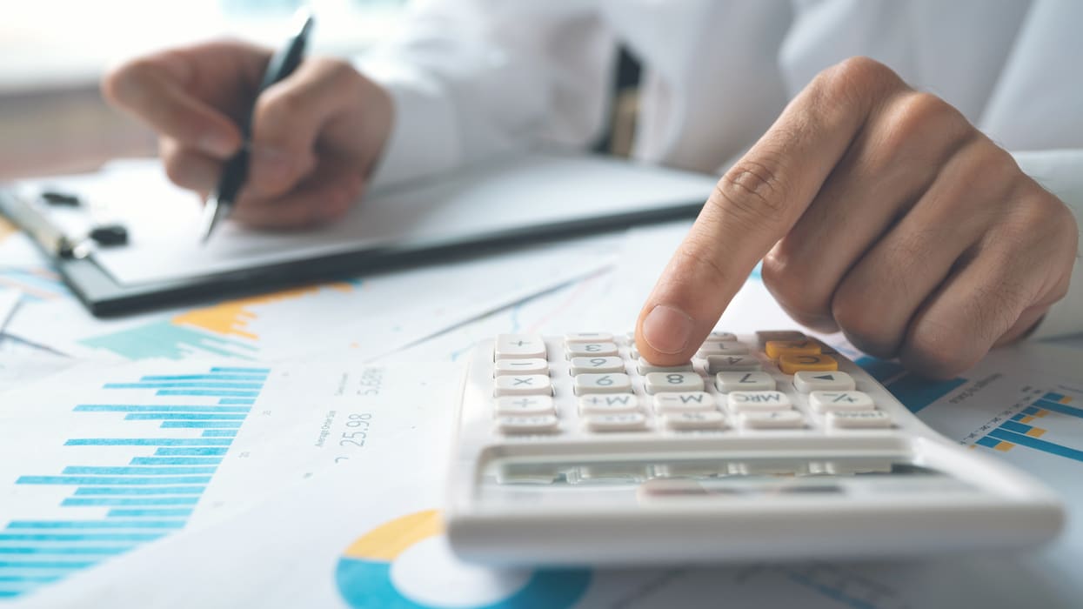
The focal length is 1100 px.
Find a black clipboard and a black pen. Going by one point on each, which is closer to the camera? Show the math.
Black clipboard: at (336, 264), depth: about 40.6 cm
Black pen: at (241, 158), depth: about 45.9 cm
Compare the depths: 40.6 < 45.9
Closer to the camera: black clipboard
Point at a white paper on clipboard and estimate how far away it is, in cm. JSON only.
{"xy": [375, 217], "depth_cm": 47.2}
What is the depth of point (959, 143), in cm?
31.3
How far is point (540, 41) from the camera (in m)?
0.612
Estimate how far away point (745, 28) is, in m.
0.526
